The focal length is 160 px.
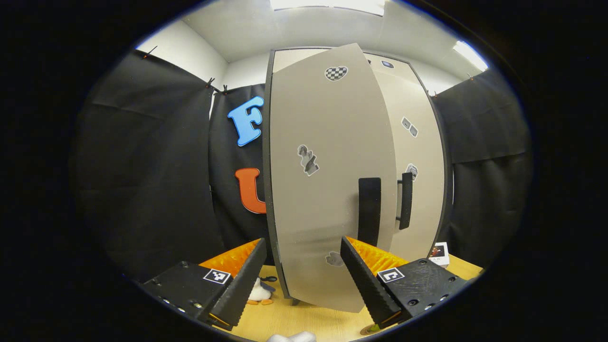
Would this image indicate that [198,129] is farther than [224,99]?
No

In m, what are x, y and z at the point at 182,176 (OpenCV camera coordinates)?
(-0.622, 0.024, 0.599)

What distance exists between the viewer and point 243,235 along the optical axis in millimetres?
844

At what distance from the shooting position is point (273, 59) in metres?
0.336

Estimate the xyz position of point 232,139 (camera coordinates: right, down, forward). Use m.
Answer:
(-0.447, -0.237, 0.873)

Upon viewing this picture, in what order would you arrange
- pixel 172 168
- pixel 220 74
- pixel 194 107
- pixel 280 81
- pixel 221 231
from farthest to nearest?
pixel 220 74 > pixel 221 231 > pixel 194 107 > pixel 172 168 > pixel 280 81

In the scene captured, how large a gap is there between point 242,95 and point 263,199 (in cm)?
82.8

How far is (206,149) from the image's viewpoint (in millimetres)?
791

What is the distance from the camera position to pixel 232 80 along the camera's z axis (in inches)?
46.52

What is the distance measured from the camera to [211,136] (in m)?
0.832

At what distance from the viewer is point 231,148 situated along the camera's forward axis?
864 millimetres

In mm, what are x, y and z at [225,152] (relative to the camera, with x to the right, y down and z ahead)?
(-486, -139, 852)

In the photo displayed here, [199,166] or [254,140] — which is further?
[254,140]

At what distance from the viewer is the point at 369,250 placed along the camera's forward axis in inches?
4.21

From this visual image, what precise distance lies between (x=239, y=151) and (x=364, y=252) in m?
0.919

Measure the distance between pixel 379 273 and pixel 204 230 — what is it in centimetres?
92.8

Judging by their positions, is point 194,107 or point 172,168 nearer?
point 172,168

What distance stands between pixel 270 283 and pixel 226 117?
1.165 meters

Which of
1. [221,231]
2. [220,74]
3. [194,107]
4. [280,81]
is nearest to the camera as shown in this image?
[280,81]

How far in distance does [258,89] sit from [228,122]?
343 millimetres

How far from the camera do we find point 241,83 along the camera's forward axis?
3.771 ft

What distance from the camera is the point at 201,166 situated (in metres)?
0.744
